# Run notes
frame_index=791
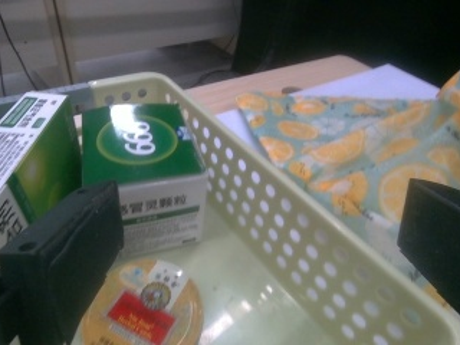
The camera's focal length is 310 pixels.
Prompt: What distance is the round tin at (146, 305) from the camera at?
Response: 187 mm

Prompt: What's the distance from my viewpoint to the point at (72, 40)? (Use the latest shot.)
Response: 1283 mm

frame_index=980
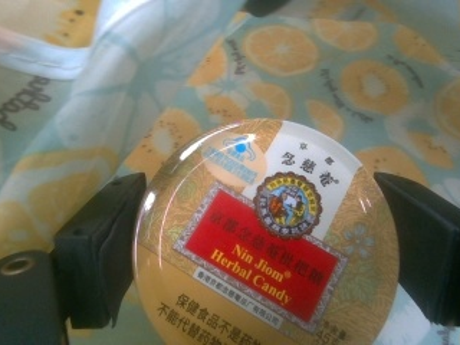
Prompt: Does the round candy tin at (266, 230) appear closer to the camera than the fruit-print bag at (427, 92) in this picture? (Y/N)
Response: Y

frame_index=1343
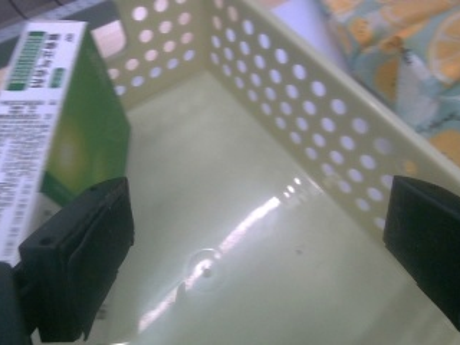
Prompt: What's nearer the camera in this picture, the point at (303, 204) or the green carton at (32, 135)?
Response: The green carton at (32, 135)

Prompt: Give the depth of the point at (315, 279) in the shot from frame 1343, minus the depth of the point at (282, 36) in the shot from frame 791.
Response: -1218 mm

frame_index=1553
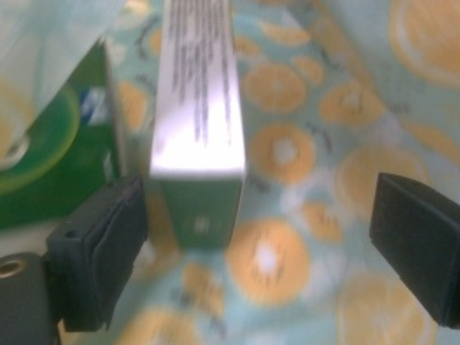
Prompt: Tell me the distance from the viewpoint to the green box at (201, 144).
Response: 96 mm

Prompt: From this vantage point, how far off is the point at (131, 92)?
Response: 218 mm

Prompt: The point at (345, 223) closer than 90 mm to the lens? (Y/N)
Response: N

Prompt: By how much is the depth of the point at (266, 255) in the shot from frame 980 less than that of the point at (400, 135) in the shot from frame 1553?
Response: 145 mm

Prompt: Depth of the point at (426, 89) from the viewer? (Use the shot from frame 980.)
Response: 201 mm

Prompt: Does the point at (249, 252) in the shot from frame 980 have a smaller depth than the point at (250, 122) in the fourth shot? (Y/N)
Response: Y

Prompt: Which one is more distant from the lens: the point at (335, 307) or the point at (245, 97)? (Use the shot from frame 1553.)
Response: The point at (245, 97)

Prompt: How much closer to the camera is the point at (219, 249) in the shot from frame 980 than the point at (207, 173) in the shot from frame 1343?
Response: 146 mm

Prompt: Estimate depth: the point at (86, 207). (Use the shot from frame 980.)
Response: 73 mm

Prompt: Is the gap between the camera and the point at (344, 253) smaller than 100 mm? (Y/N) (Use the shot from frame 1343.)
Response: N

